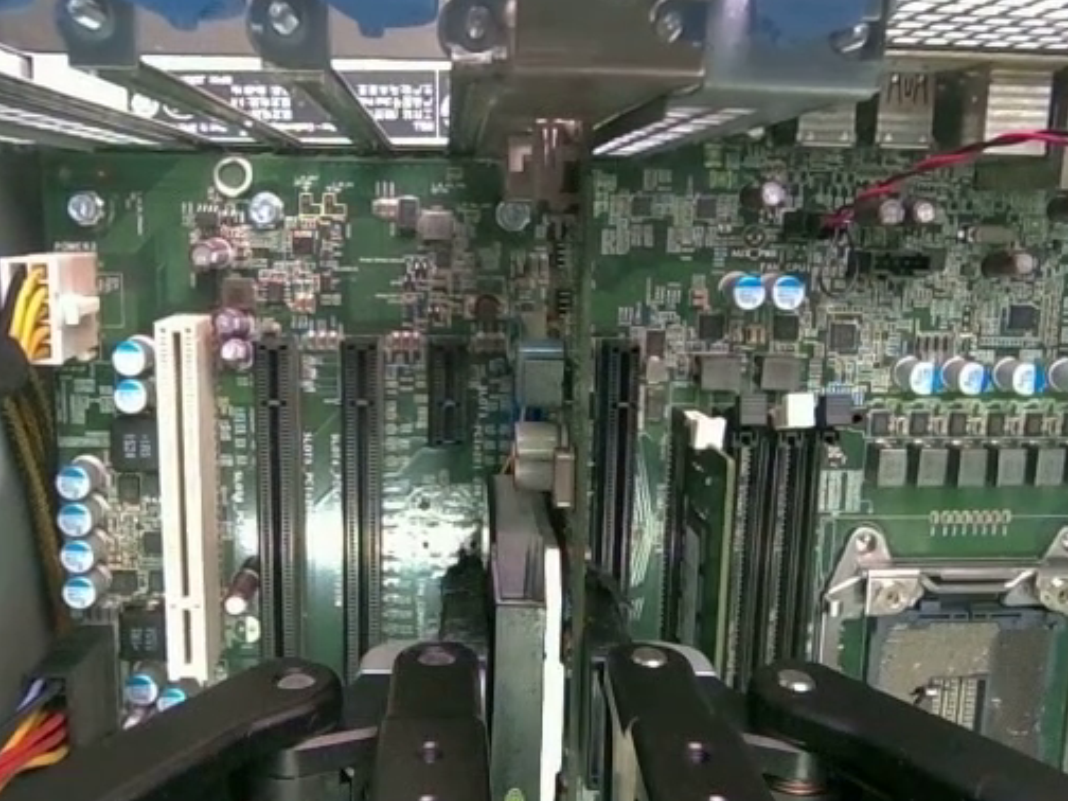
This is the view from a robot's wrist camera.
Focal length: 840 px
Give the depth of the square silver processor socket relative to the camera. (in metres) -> ~0.217 m
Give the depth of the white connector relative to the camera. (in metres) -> ~0.193 m
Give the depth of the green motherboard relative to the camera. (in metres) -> ~0.200 m
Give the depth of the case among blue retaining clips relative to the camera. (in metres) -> ~0.089 m
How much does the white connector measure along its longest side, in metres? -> ~0.087 m
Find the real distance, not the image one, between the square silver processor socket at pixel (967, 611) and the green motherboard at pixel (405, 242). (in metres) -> ~0.174 m
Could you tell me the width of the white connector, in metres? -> ~0.013 m
